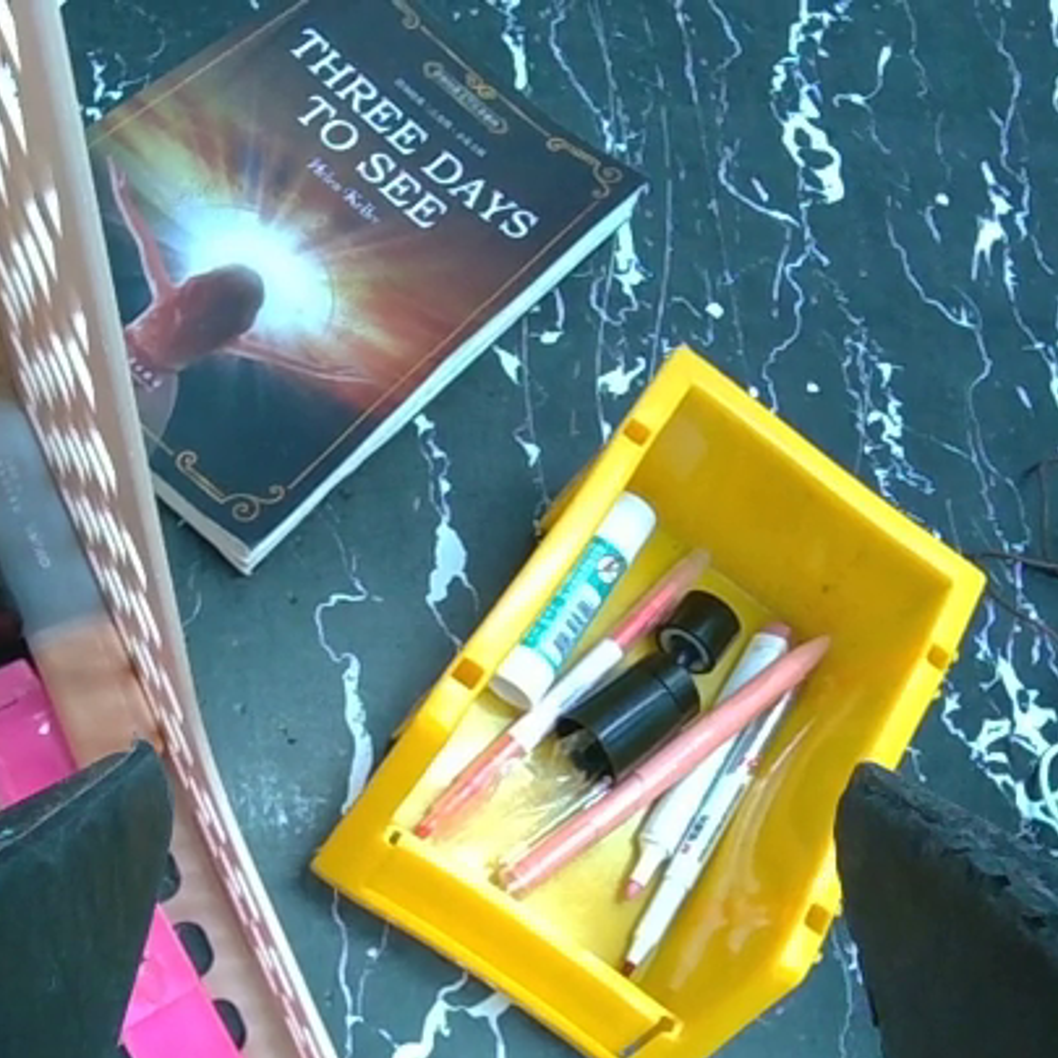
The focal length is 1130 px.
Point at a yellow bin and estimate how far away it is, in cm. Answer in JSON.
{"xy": [834, 568], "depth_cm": 36.2}
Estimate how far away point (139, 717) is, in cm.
31.3
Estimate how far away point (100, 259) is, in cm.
13.9
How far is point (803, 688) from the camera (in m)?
0.38
